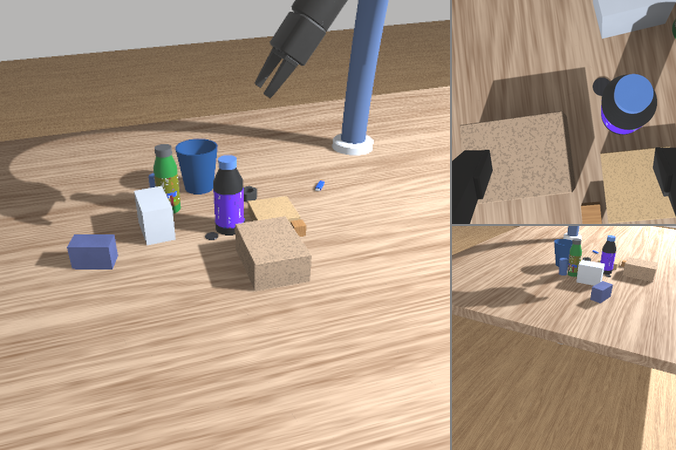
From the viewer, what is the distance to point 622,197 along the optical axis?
1.100 ft

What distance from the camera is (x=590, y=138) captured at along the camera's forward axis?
0.370 m

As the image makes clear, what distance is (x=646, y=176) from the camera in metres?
0.335

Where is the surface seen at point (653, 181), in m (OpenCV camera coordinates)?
(0.096, 0.075, 0.334)

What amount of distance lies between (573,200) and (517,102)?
0.441 ft

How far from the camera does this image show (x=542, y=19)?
1.303 ft

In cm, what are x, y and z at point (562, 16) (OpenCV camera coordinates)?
(-0.3, -12.2, 39.5)

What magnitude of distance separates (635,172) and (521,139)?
0.127m

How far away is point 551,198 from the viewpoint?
366mm

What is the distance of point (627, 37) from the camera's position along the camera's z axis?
382 millimetres

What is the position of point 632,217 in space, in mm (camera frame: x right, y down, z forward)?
(72, 111, 332)

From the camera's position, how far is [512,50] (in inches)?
15.60

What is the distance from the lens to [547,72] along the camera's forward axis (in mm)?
387

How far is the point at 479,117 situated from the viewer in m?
0.389

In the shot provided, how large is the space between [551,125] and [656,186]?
0.429 feet
